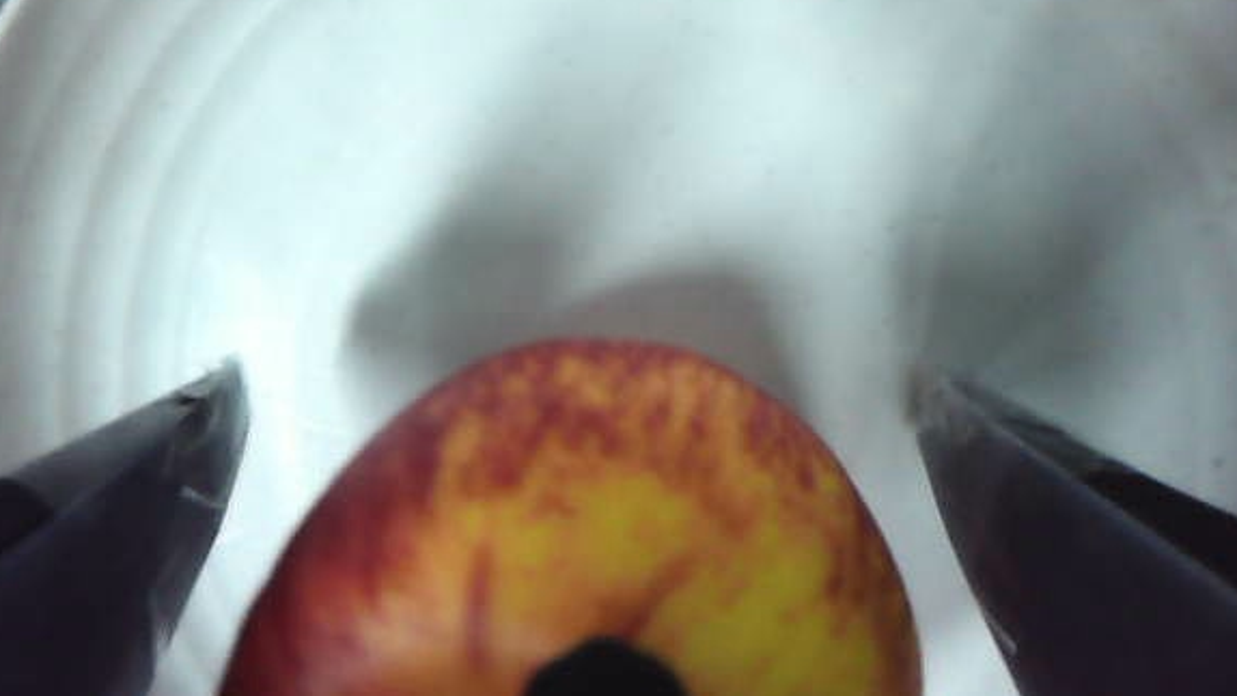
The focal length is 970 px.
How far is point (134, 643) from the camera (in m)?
0.10
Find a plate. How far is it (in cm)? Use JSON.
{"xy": [798, 35], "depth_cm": 13.2}
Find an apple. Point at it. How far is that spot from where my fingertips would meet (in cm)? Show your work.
Where the fingertips would meet: at (587, 394), depth ≈ 13.4 cm
Apple: at (598, 531), depth ≈ 7.9 cm
Ahead = object depth − fingertip depth = 7.9 − 13.4 = -5.5 cm
Right of the fingertips ≈ 0.1 cm
Down from the fingertips ≈ 0.1 cm
Distance = √(ahead² + right² + down²) = √((-5.5)² + 0.1² + 0.1²) = 5.5 cm
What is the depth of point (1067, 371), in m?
0.13
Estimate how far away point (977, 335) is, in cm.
13.3
